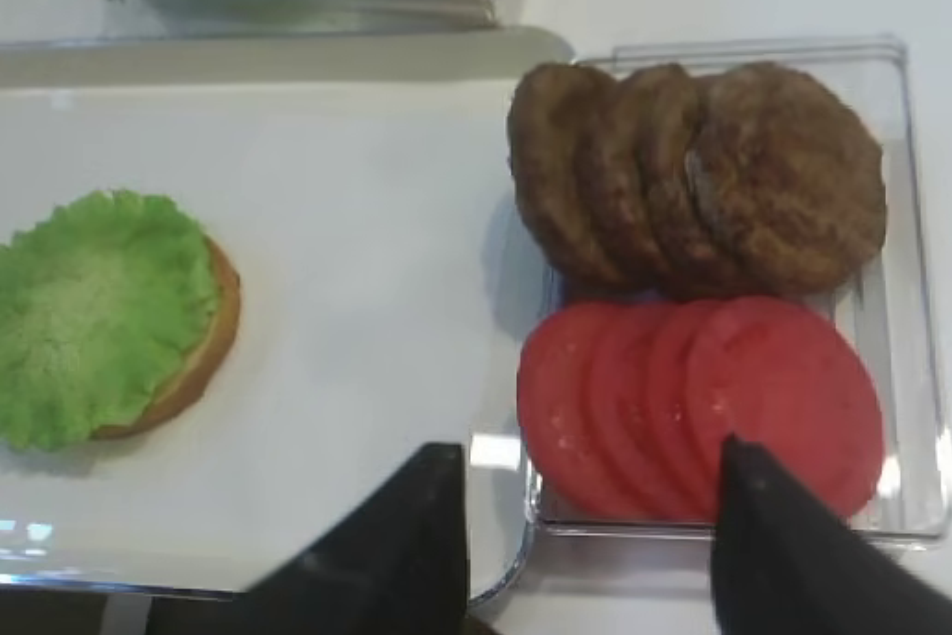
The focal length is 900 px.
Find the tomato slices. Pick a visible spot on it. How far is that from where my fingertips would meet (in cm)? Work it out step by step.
Where the fingertips would meet: pixel (588, 509), depth ≈ 12.2 cm
Tomato slices: pixel (698, 405), depth ≈ 29.7 cm
Forward = object depth − fingertip depth = 29.7 − 12.2 = 17.5 cm
Right of the fingertips ≈ 3.6 cm
Down from the fingertips ≈ 0.1 cm
Total distance = √(forward² + right² + down²) = √(17.5² + 3.6² + 0.1²) = 17.9 cm
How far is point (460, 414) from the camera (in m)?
0.354
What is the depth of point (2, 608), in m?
0.341
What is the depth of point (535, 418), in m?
0.290
